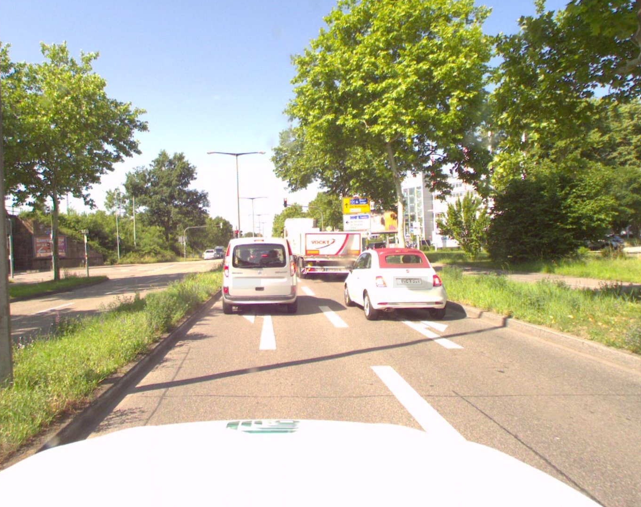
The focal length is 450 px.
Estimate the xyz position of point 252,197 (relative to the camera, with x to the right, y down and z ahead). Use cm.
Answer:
(-1209, -938, 7637)

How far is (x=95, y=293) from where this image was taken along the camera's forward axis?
18.1 meters

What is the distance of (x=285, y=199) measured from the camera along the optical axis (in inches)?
1620

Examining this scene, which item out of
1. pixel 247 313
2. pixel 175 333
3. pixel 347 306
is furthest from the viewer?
pixel 347 306

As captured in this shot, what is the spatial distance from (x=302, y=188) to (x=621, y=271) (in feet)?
73.8

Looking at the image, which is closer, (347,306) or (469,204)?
(347,306)

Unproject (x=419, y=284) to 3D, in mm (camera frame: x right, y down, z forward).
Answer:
(1905, 615, 9566)

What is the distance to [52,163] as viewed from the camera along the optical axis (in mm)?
23189

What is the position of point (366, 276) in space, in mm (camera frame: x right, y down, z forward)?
(909, 475, 10021)

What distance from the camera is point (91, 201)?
27.2 meters

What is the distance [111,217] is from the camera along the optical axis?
228 ft

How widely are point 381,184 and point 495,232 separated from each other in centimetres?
926

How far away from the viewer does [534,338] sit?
785 cm

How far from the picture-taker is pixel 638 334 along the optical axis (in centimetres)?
619

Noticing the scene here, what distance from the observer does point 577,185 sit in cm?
2410

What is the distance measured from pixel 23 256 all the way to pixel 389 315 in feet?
179

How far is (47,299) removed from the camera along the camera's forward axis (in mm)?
16236

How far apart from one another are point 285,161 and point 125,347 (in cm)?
3057

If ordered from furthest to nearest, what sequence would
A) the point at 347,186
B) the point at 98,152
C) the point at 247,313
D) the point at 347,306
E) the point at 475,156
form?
the point at 347,186
the point at 98,152
the point at 475,156
the point at 347,306
the point at 247,313

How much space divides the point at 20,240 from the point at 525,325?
5718 cm

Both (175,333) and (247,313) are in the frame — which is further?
(247,313)

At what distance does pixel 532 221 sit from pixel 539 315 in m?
17.1

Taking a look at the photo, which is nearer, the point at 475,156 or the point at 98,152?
the point at 475,156
